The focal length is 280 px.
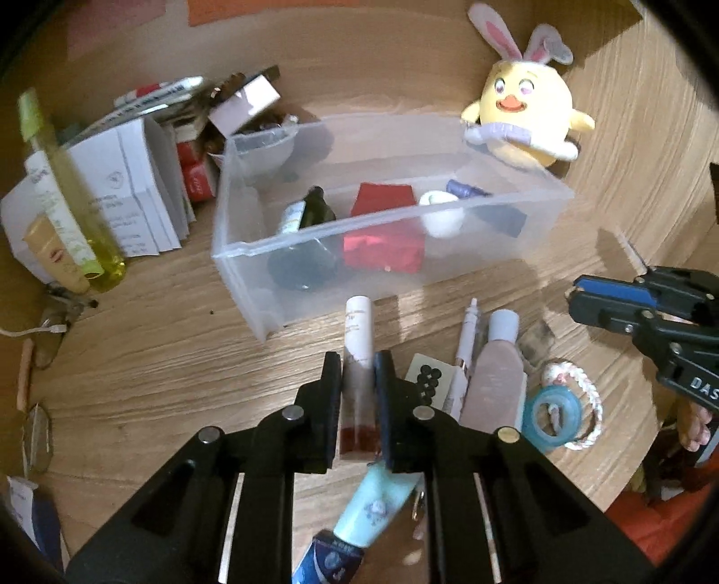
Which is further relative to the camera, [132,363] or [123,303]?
[123,303]

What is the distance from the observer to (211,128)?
0.233m

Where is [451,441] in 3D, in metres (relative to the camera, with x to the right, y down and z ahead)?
(0.025, 0.041, 0.064)

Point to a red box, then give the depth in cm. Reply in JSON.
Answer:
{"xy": [381, 238], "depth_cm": 13.7}

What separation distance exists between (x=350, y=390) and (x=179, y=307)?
15.6 centimetres

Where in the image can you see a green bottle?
(62, 197)

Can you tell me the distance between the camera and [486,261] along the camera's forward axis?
0.661ft

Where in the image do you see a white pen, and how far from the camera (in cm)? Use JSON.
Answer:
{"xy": [467, 346], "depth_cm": 15.8}

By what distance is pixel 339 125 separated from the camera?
0.223 m

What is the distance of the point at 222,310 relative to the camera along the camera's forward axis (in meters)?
0.181

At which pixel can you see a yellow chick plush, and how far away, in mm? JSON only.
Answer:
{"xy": [526, 117], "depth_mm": 262}

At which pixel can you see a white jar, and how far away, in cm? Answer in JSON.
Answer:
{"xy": [442, 216], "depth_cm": 13.9}

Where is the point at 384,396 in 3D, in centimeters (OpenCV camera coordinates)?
(0.8, 3.6, 8.8)

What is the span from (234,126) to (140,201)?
12.2 cm

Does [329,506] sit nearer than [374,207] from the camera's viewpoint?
Yes

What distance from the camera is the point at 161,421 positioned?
0.416 feet

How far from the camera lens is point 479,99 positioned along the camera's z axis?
356 millimetres

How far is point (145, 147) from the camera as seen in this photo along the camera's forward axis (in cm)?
13.8

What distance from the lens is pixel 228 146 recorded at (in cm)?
18.2

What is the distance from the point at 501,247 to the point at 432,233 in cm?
8.0

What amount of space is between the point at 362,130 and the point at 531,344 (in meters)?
0.234

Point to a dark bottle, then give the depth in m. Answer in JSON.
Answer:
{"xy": [309, 210], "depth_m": 0.177}

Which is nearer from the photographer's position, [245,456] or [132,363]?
[245,456]
